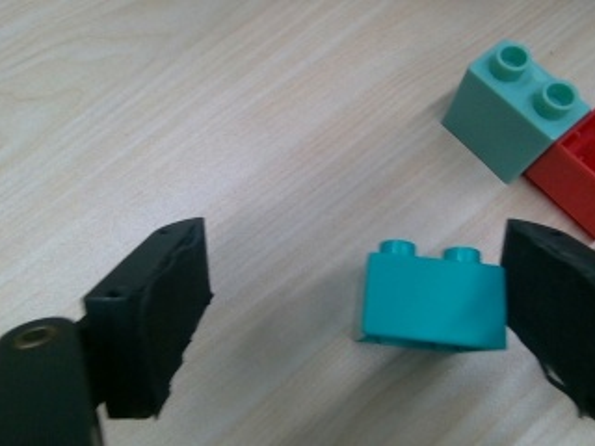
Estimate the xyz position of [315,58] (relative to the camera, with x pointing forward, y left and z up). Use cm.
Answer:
(15.2, -0.7, 6.2)

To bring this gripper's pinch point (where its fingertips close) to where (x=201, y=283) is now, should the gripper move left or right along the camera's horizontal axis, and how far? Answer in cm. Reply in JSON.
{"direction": "left", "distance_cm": 3.6}

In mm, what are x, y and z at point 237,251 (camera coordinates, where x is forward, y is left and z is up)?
(130, 19, -9)

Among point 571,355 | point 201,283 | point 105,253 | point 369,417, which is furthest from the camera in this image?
point 105,253

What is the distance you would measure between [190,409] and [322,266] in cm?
5.6

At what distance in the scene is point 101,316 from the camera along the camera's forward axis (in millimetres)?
64

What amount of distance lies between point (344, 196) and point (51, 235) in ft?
0.320

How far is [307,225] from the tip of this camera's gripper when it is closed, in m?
0.022

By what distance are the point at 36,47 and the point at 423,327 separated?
0.578 ft

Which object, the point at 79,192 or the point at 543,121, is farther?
the point at 79,192

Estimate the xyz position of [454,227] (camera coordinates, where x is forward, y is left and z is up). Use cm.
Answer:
(12.7, -5.0, -0.1)

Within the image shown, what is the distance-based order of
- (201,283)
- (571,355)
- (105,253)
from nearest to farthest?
(571,355) → (201,283) → (105,253)

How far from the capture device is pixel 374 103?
14.4 cm

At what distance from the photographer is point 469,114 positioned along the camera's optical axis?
12.4cm

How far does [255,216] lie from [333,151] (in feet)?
0.114

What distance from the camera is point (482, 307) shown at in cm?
8.0

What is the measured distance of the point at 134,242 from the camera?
13.3cm

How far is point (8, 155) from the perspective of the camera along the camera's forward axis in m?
0.148

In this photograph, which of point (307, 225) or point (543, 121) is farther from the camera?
point (307, 225)

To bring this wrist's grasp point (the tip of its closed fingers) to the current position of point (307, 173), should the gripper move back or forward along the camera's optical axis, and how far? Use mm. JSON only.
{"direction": "forward", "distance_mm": 24}

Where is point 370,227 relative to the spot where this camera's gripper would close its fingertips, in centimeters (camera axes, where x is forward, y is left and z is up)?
(1.6, -0.8, 0.6)

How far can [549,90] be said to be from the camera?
105 millimetres

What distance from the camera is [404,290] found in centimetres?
9.4

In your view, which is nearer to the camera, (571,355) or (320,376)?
(571,355)

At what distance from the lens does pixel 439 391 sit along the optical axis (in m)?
0.112

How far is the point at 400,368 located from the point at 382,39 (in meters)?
0.119

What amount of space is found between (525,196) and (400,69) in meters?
0.063
